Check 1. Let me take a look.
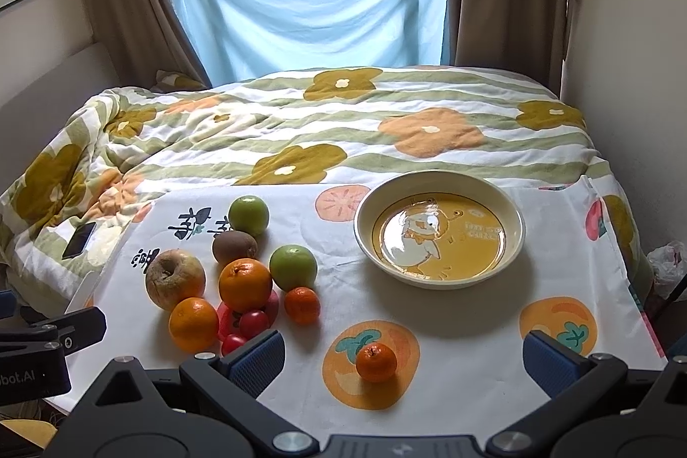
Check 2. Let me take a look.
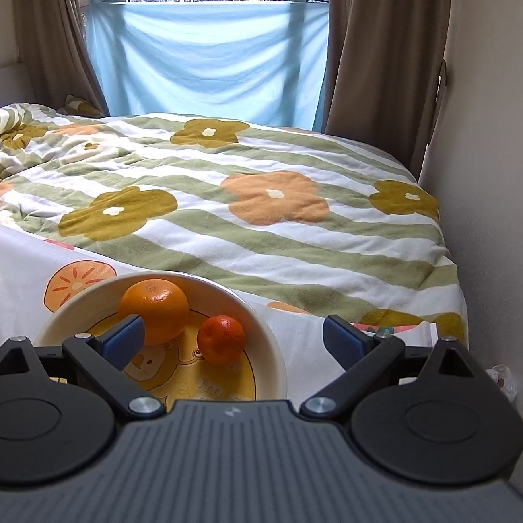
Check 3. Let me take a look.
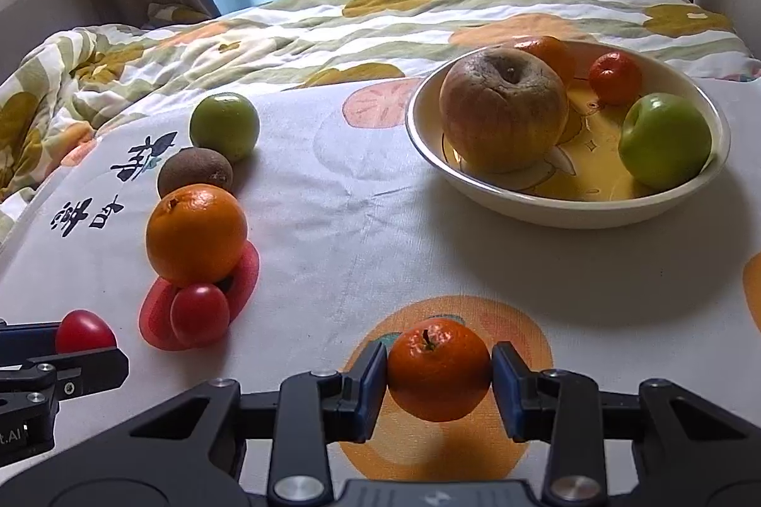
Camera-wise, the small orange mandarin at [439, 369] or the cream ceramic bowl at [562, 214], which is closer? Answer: the small orange mandarin
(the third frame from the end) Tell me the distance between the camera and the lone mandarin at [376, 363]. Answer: about 31.7 cm
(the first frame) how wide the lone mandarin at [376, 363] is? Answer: about 3.8 cm
